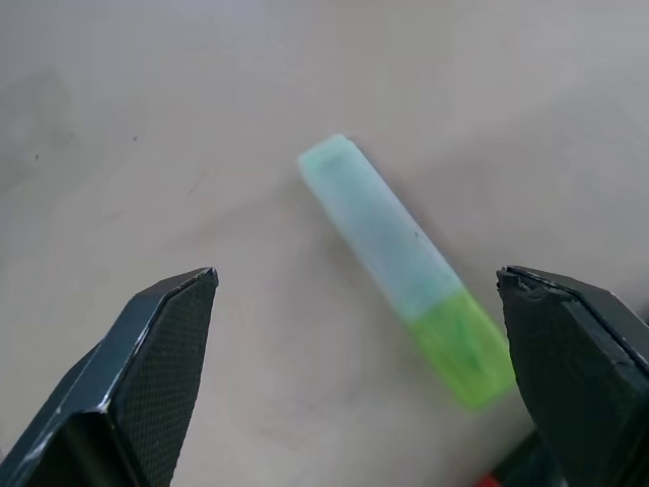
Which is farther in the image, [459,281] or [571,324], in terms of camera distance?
[459,281]

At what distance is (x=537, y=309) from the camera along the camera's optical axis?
0.080 metres

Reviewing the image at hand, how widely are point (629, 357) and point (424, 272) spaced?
0.089 meters

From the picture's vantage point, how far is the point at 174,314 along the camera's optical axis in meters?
0.076

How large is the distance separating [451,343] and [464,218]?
5.2 cm

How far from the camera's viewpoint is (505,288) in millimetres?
95

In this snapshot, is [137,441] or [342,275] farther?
[342,275]

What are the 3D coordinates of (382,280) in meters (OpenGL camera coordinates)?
(0.024, -0.014, -0.152)

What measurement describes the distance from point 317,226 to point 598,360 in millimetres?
118

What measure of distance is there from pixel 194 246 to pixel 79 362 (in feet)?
0.367

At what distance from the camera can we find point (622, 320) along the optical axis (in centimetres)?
6.6

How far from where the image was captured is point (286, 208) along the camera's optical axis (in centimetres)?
17.2

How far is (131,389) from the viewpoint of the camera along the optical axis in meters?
0.059

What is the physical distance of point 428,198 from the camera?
16.5cm

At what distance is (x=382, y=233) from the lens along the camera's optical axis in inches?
6.15

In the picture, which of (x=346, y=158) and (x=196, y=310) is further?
(x=346, y=158)

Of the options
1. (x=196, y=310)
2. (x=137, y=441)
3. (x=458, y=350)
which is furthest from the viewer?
(x=458, y=350)

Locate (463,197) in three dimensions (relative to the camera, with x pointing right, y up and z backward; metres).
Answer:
(0.060, 0.019, -0.164)

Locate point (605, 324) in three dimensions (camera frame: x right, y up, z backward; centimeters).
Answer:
(4.8, -1.3, -6.6)

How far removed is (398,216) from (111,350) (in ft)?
0.386

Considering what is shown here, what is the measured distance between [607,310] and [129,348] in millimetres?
80

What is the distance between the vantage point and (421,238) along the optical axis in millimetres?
153

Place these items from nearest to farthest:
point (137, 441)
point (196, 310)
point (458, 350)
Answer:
point (137, 441) < point (196, 310) < point (458, 350)
